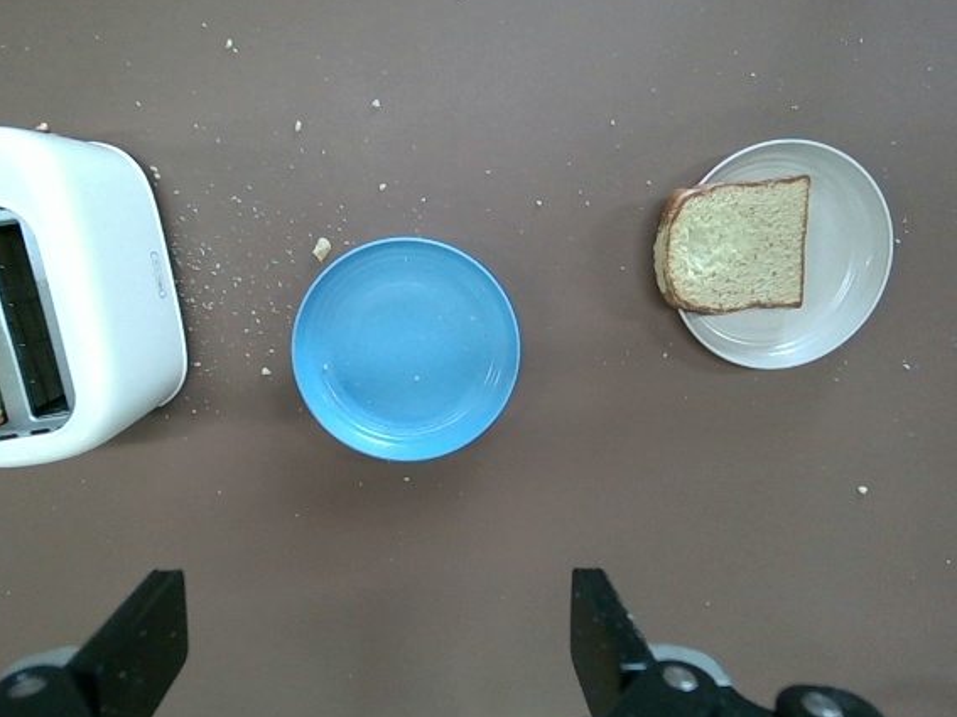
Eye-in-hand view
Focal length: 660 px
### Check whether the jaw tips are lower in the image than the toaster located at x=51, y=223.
yes

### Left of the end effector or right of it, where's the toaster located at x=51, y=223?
left

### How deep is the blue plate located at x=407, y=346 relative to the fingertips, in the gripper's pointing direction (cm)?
42.6

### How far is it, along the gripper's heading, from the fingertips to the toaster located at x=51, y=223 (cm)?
25.4

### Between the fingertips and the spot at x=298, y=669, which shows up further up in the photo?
the fingertips

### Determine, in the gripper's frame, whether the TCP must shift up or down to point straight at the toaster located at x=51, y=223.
up

